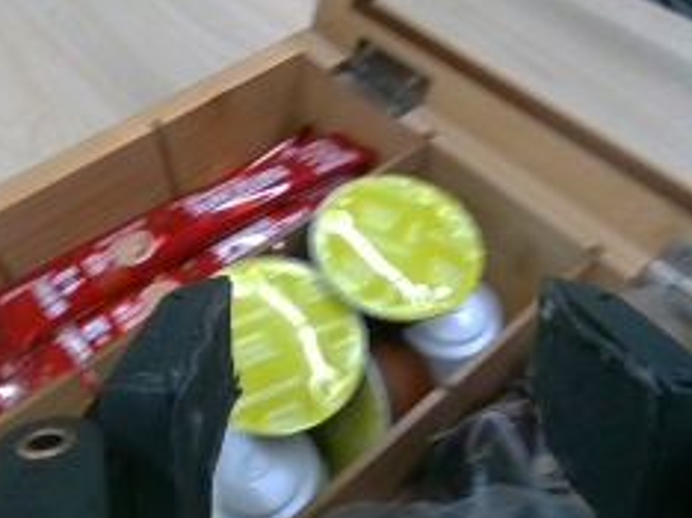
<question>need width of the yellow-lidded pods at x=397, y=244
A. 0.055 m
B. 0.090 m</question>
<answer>A</answer>
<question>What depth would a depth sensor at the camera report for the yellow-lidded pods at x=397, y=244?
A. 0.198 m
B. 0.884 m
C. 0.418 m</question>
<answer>A</answer>
